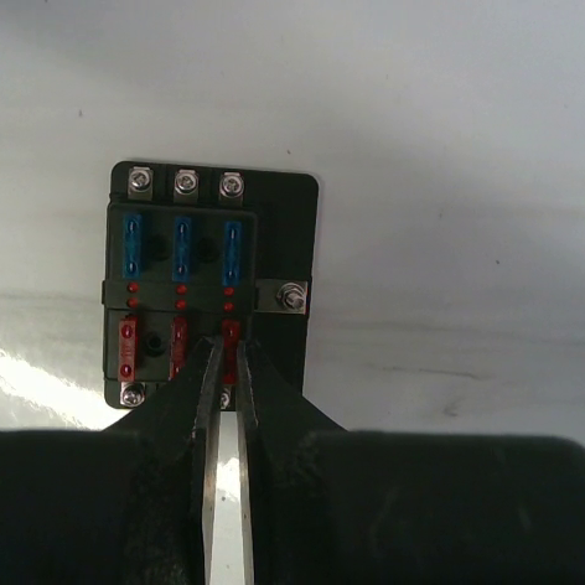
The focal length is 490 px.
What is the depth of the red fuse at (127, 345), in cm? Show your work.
Physical size ≈ 2.2 cm
Edges: (126, 381), (128, 316)
Size in pixels = √((128 - 126)² + (381 - 316)²) = 65 px
Distance from the camera = focal length · physical size / size in pixels = 490 · 2.2 / 65 = 16.6 cm
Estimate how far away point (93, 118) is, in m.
0.160
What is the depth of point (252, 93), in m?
0.164
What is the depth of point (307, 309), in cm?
17.2
